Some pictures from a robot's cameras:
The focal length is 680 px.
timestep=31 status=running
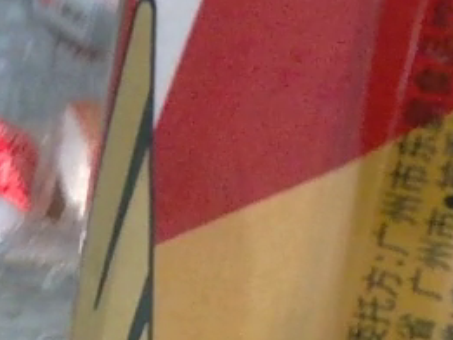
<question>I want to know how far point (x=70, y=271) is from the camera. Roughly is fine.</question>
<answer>~33 cm.</answer>
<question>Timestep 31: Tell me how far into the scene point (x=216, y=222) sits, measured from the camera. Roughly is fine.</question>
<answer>~5 cm.</answer>
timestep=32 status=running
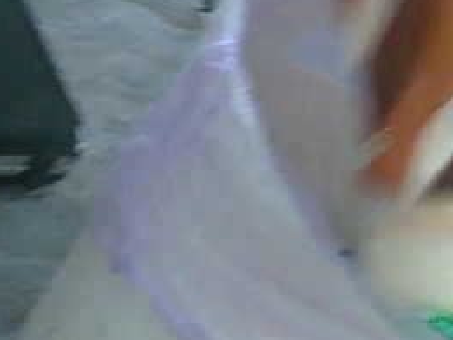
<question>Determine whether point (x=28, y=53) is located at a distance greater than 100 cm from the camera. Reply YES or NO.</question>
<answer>NO.</answer>
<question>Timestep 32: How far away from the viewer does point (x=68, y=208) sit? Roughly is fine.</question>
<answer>~56 cm.</answer>
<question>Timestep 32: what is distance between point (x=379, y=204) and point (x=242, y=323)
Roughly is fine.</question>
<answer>~7 cm.</answer>
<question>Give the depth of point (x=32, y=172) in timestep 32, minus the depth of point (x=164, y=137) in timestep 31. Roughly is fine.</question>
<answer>47 cm.</answer>
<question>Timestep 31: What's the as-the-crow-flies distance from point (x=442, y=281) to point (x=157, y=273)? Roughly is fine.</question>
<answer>~2 cm.</answer>
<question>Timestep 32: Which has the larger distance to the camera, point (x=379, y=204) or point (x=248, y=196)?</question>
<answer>Point (x=248, y=196).</answer>
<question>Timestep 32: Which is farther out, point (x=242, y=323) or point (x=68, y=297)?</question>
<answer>Point (x=68, y=297).</answer>
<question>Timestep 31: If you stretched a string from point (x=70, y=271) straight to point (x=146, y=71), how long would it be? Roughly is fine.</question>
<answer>~29 cm.</answer>
